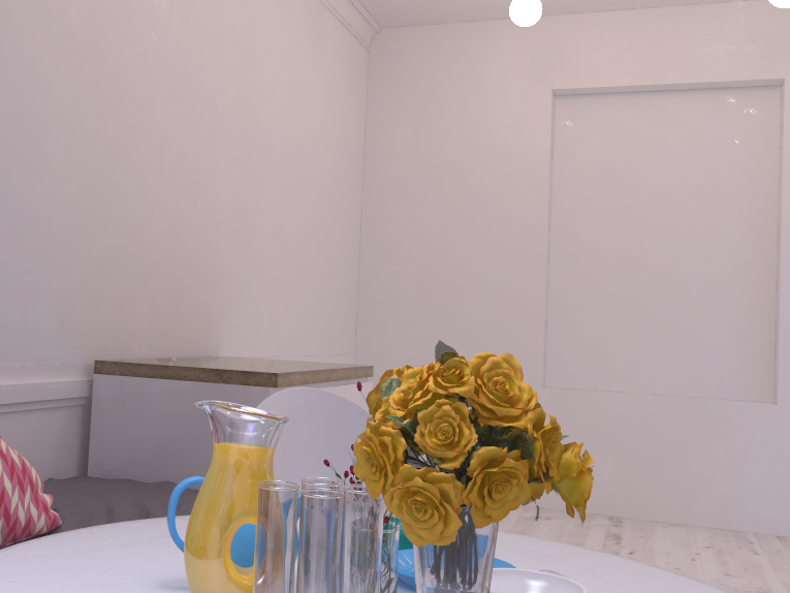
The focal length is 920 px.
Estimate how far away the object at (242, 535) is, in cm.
123.1
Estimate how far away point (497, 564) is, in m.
1.31
